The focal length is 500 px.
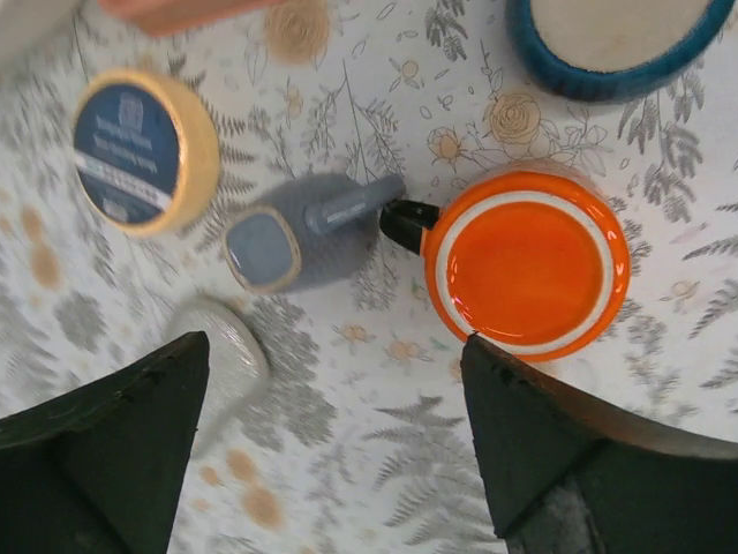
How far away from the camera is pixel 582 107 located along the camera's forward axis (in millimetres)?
262

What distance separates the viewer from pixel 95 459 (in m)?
0.079

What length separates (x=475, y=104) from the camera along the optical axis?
0.278m

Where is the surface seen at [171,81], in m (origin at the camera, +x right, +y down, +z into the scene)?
(-0.132, -0.130, 0.321)

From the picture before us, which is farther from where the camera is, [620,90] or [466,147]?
[466,147]

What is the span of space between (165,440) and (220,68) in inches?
11.07

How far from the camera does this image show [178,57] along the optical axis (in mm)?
332

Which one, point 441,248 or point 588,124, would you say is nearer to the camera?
point 441,248

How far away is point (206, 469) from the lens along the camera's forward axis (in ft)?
1.376

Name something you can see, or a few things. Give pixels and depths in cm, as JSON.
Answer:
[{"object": "upright orange mug", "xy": [522, 271], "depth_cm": 21.2}, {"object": "blue-and-yellow round tin", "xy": [142, 151], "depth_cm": 31.5}, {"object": "grey mug", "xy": [303, 237], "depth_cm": 24.1}, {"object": "grey sponge", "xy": [221, 359], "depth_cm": 36.3}]

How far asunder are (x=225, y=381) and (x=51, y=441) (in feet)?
1.023

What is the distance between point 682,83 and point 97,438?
0.283 m

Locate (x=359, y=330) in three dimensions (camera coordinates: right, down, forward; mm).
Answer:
(-7, 36, 337)

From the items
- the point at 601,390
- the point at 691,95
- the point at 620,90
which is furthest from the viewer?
the point at 601,390

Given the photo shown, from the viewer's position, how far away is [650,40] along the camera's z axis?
194 millimetres

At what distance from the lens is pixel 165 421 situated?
110mm

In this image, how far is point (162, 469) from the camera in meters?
0.109

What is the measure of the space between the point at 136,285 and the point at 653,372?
369 mm
